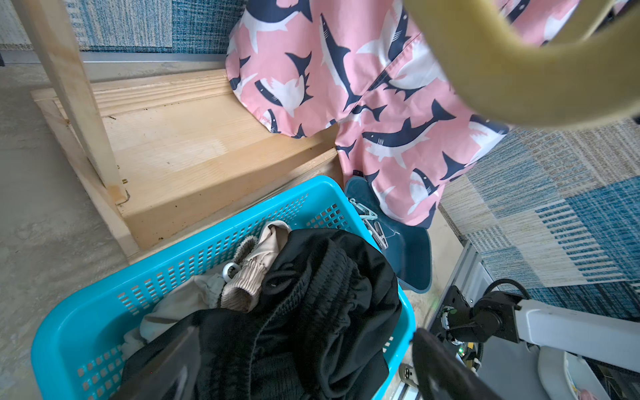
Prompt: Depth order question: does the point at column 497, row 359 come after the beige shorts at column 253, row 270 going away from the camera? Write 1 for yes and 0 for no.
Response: 1

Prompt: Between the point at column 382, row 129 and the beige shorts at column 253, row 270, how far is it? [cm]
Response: Roughly 31.4cm.

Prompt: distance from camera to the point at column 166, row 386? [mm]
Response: It's about 60mm away.

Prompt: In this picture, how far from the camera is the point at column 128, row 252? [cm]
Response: Around 23.7cm.

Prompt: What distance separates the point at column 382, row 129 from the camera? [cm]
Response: The point at column 382, row 129 sits about 40.6cm away.

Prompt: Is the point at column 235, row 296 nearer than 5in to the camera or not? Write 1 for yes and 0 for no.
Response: 0

